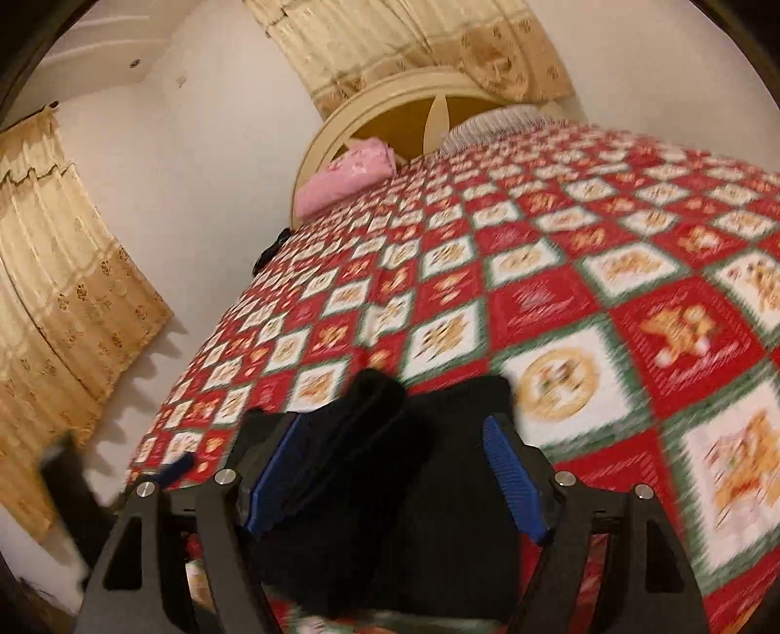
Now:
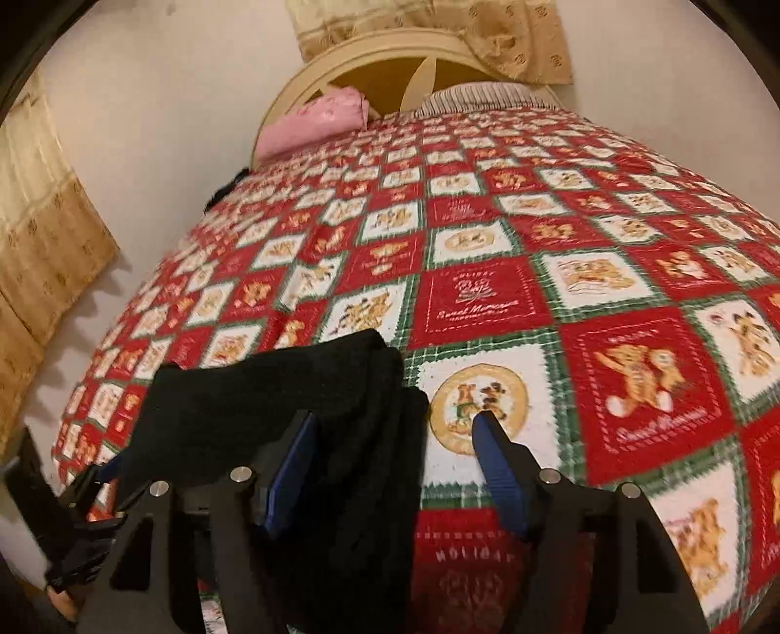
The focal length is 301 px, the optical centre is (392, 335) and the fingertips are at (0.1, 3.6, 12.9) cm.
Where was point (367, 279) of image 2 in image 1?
[439, 307]
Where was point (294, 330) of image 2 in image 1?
[379, 360]
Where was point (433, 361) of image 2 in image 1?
[511, 358]
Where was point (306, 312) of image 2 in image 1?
[388, 343]
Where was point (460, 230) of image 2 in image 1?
[511, 253]
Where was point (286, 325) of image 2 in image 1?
[370, 357]
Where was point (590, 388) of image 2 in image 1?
[640, 351]
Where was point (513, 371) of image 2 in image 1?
[577, 352]
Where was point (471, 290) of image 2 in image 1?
[531, 299]
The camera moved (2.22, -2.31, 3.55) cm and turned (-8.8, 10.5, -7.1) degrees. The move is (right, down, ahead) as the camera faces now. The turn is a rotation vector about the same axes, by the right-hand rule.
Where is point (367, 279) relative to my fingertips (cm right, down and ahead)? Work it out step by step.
Same point in image 1: (439, 307)
Lens distortion: small
Without the rotation = (439, 307) rotated by (8.8, -10.5, 7.1) degrees = (390, 263)
Parallax in x = 390 - 367 = 23 px
Pixels from centre = 390 - 392 = -2 px
Depth = (focal length * move right - pixels from centre * move ahead) / parallax = (301 * 2.22 - (-2) * 3.55) / 23 = (668.22 - (-7.1)) / 23 = 675.32 / 23 = 29.4 cm
Right of the camera = (x - centre x) * depth / focal length = (367 - 392) * 29.4 / 301 = -2.4 cm
Down from the camera = (y - centre y) * depth / focal length = (279 - 335) * 29.4 / 301 = -5.5 cm
From the fingertips = (right, down, depth) - fingertips = (-2.4, -5.5, 29.4) - (0.1, 3.6, 12.9) = (-2.5, -9.1, 16.5) cm
If I closed now, would that point be between the fingertips? no
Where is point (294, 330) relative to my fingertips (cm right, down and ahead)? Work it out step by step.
Same point in image 1: (379, 360)
Lens distortion: too large to triangulate
Depth by eye ~ 27.8 cm
Right of the camera ~ -9.4 cm
Down from the camera ~ -0.5 cm
From the fingertips = (right, down, depth) - fingertips = (-9.4, -0.5, 27.8) - (0.1, 3.6, 12.9) = (-9.5, -4.1, 14.9) cm
If I closed now, would that point be between the fingertips? no
